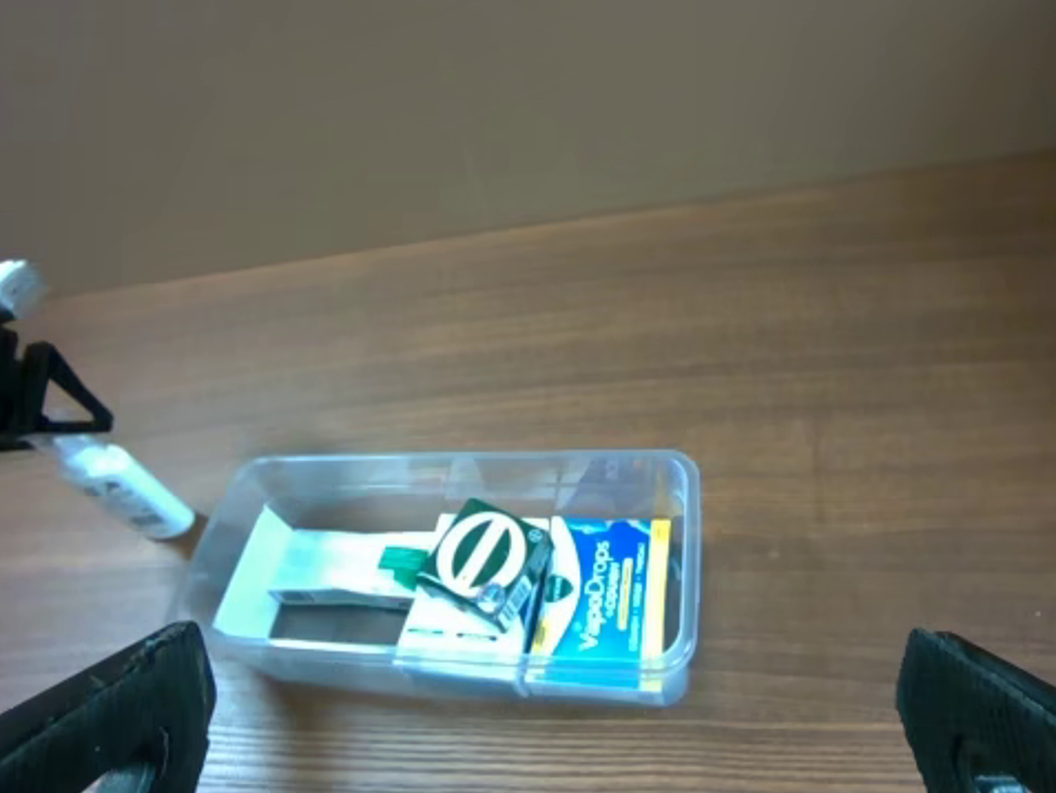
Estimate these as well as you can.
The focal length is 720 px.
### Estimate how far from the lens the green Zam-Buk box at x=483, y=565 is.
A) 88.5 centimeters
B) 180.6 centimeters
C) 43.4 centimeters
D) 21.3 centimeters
C) 43.4 centimeters

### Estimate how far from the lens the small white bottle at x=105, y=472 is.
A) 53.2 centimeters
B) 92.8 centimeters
A) 53.2 centimeters

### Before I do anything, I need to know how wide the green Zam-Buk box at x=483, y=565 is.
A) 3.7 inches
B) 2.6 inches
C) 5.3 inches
B) 2.6 inches

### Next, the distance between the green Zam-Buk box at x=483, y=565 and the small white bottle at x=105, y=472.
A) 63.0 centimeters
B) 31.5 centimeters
B) 31.5 centimeters

